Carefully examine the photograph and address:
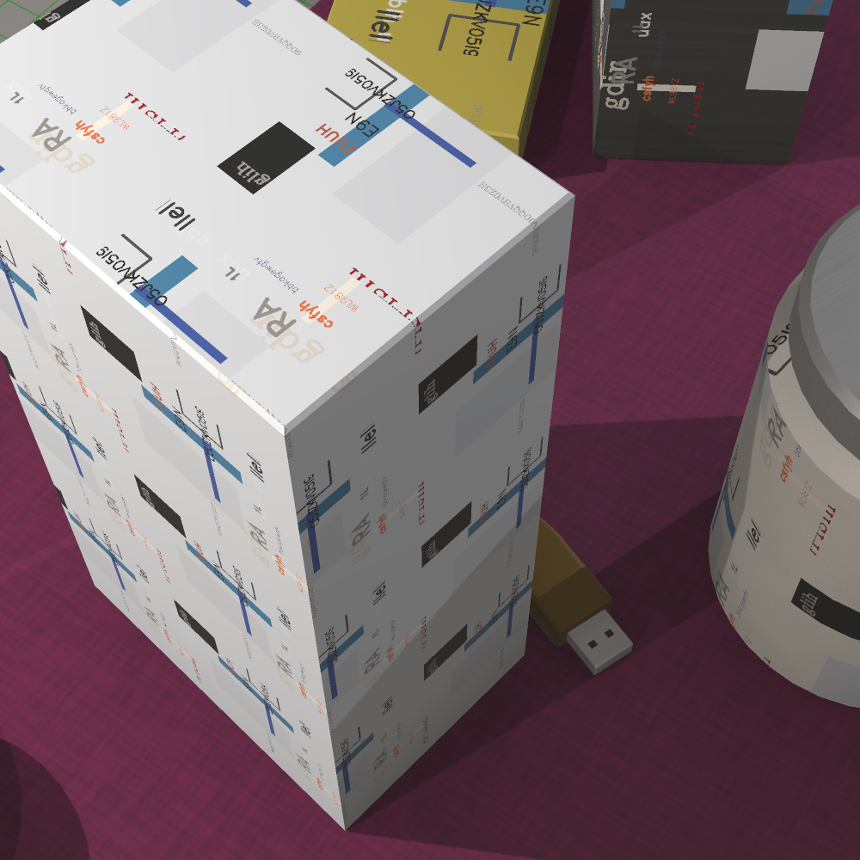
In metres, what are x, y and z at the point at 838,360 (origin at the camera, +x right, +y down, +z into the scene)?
(0.082, -0.014, 0.310)

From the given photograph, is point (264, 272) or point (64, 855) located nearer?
point (264, 272)

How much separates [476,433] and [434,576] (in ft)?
0.137

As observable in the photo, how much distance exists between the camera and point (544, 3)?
49.8 centimetres

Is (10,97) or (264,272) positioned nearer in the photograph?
(264,272)

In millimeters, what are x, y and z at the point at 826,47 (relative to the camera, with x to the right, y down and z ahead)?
(132, -127, 517)

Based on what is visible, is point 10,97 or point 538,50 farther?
point 538,50

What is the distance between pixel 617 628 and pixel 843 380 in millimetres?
111

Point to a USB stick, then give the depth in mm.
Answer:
(574,604), 395 mm

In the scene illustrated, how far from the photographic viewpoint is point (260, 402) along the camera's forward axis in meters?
0.228

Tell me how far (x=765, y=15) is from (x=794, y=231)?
0.069 metres

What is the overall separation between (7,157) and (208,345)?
52 mm

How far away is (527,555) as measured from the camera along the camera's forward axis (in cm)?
34.8

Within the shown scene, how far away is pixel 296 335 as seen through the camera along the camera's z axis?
9.22 inches

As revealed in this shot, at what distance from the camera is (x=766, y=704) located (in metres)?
0.391

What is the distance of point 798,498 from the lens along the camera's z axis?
1.095ft

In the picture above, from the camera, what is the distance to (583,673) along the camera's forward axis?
395 mm

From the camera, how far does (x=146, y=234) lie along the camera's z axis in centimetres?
24.5
